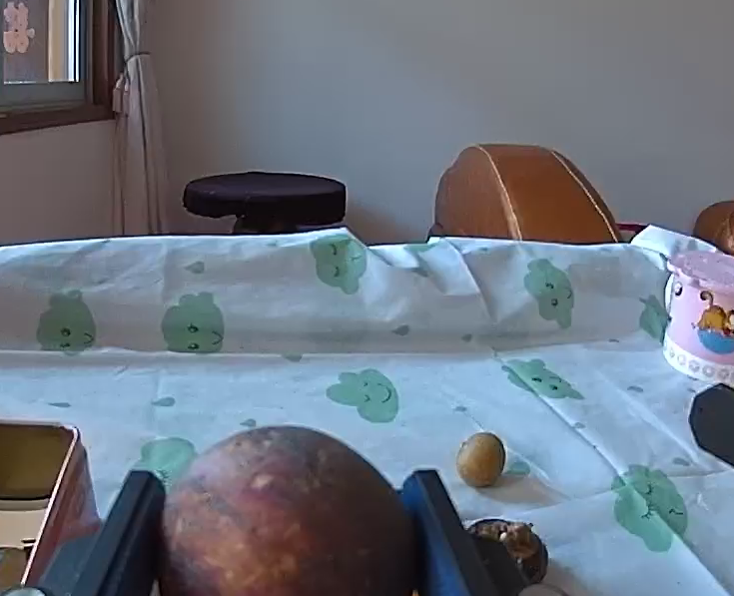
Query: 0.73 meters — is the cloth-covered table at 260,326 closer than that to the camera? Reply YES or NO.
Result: YES.
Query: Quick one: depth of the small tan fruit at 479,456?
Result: Roughly 0.289 meters.
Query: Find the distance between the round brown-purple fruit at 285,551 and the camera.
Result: Roughly 0.086 meters.
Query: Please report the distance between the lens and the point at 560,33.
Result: Roughly 2.335 meters.
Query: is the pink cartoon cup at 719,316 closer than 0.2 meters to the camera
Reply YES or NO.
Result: NO.
